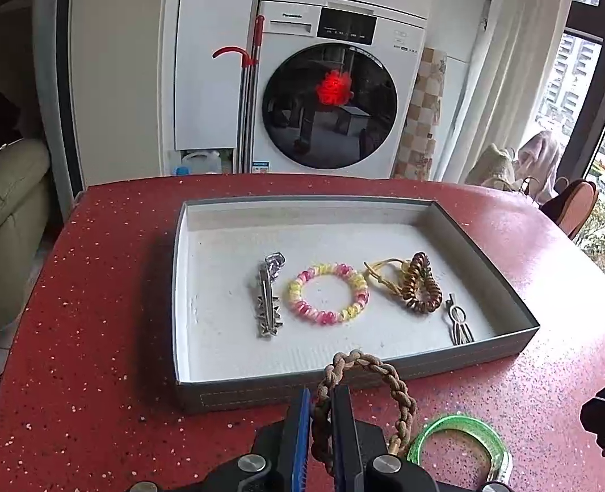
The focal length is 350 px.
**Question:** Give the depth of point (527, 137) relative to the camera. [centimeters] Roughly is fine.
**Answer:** Depth: 102 centimeters.

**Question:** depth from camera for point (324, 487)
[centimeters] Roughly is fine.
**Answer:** 17 centimeters or so.

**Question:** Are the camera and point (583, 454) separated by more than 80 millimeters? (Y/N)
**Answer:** Y

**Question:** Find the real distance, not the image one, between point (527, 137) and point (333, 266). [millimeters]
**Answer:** My estimate is 1120 millimeters.

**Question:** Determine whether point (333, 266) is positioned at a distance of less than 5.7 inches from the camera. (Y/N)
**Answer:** N

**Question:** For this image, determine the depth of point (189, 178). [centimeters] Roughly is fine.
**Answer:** 46 centimeters.

